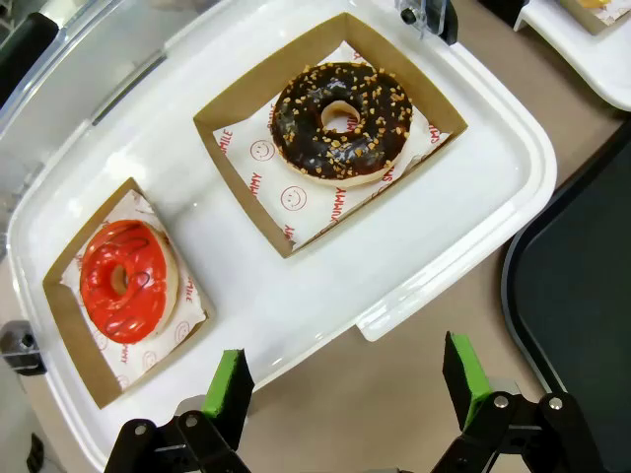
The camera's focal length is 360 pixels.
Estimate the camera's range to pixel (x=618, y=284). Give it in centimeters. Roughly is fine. around 20 cm
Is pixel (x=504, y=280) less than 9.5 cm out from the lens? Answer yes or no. no
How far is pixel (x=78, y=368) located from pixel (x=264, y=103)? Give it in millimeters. around 272 mm
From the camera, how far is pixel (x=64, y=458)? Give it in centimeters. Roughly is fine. around 28 cm
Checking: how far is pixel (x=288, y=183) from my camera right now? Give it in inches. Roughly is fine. around 10 in
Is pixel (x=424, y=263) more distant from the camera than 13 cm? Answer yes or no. yes
